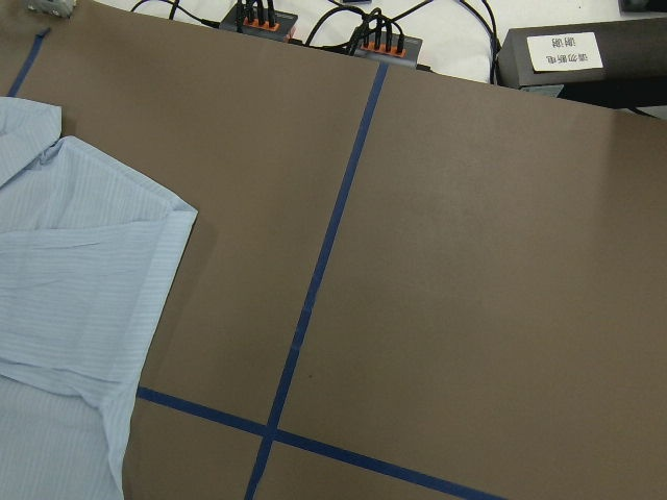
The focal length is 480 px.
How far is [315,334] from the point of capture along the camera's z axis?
0.455 metres

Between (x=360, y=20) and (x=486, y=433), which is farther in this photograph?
(x=360, y=20)

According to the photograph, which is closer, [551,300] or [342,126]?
[551,300]

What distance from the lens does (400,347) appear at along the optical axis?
1.471 ft

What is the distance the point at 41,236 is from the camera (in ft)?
1.625

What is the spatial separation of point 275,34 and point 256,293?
36.9cm

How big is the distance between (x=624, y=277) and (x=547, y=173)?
0.406 ft

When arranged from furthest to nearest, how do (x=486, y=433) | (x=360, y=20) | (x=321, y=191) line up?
(x=360, y=20) → (x=321, y=191) → (x=486, y=433)

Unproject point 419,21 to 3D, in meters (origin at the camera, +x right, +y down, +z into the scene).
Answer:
(0.118, -0.316, 0.670)

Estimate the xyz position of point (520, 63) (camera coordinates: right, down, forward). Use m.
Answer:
(0.218, -0.218, 0.566)

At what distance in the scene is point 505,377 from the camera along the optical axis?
437 millimetres

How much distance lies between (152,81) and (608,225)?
506mm

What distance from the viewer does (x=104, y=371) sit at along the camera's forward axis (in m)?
0.445

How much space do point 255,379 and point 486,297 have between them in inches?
9.04

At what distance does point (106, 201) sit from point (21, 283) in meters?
0.116

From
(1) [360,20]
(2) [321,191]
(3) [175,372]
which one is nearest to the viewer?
(3) [175,372]

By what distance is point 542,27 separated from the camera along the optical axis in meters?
0.578

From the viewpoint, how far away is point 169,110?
53.2 cm

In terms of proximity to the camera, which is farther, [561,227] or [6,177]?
[6,177]

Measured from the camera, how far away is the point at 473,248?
47.2 cm

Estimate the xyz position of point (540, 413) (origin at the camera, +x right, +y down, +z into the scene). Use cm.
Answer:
(18.2, 14.6, 42.7)

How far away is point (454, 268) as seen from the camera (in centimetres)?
46.7

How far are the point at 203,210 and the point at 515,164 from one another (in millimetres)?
324
